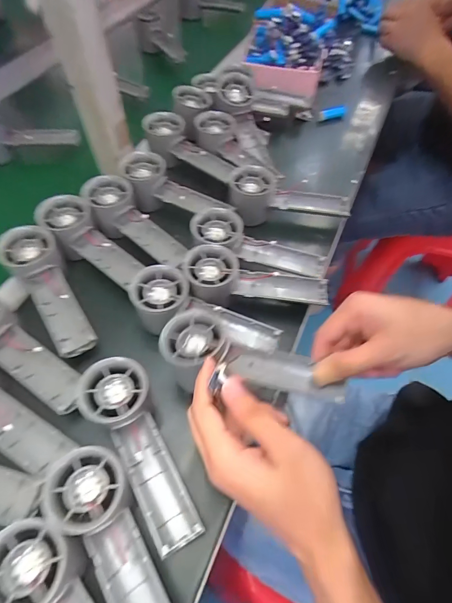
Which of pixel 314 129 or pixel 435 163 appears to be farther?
pixel 435 163

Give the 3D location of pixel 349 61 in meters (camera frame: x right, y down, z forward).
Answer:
(0.257, -0.495, 0.743)

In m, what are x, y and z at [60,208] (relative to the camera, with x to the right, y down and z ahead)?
(-0.196, -0.109, 0.415)

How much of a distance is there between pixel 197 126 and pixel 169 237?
0.628ft

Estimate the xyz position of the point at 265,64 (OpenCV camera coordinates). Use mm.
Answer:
(67, -399, 605)

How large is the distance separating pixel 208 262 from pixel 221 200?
0.396 feet

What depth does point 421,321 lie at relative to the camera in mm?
266

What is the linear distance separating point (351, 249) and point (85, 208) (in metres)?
0.737

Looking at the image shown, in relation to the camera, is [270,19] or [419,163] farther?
[419,163]

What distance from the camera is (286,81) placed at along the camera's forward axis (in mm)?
641

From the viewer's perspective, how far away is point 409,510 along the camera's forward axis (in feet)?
1.436

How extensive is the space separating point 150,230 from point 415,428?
0.450 metres

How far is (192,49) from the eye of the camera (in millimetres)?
875

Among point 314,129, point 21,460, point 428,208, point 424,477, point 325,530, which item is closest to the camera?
point 325,530

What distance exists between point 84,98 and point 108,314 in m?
0.254

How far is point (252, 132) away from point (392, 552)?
600 mm

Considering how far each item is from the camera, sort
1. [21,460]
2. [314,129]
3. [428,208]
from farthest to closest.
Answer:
1. [428,208]
2. [314,129]
3. [21,460]

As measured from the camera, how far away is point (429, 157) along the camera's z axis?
0.817 meters

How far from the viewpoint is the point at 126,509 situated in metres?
0.266

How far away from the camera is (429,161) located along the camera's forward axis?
81.0 centimetres

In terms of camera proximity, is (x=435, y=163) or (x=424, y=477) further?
(x=435, y=163)

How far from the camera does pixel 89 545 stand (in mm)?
252

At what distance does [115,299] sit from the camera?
1.258ft
